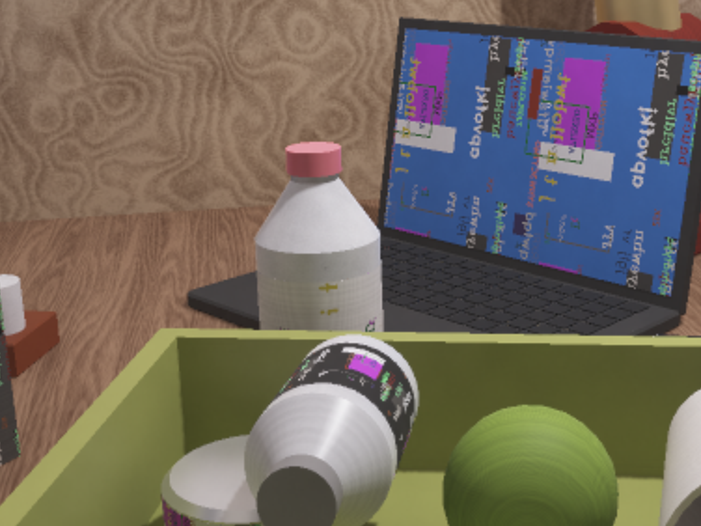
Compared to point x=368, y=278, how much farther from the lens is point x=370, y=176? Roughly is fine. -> 54 cm
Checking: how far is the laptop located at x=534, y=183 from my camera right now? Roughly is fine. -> 91 cm
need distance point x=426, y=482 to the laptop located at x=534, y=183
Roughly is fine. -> 35 cm
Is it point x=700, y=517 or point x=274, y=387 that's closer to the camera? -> point x=700, y=517
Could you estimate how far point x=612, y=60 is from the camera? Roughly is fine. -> 85 cm
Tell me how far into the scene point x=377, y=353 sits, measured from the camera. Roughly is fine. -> 55 cm
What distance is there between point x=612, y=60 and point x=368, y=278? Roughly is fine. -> 31 cm
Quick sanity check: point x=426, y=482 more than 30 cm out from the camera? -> yes
